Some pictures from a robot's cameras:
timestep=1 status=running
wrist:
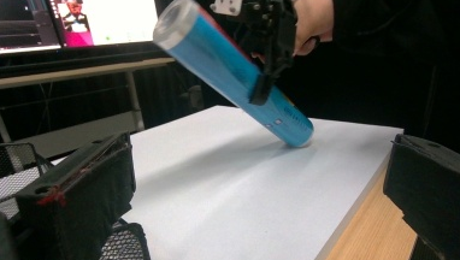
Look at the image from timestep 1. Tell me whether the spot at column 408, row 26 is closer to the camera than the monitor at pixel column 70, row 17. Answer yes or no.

Yes.

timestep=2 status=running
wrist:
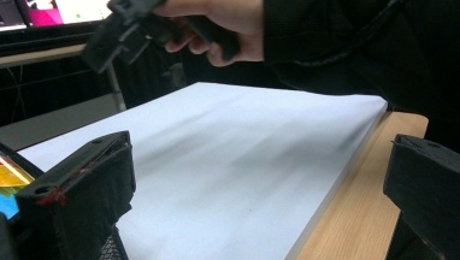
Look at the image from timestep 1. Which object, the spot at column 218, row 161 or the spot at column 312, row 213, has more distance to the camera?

The spot at column 218, row 161.

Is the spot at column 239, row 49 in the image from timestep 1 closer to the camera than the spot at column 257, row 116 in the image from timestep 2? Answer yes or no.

Yes.

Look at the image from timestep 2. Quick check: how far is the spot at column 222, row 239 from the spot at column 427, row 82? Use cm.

23 cm.

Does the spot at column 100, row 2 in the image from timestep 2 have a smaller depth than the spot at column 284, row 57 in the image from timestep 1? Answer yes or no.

No.

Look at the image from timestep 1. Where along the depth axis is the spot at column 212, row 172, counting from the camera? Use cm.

41 cm.

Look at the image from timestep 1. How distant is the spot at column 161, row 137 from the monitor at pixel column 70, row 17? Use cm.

151 cm.

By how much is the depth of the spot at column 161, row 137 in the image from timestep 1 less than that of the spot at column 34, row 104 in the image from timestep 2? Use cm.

113 cm.

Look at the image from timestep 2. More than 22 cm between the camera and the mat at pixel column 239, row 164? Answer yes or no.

Yes.

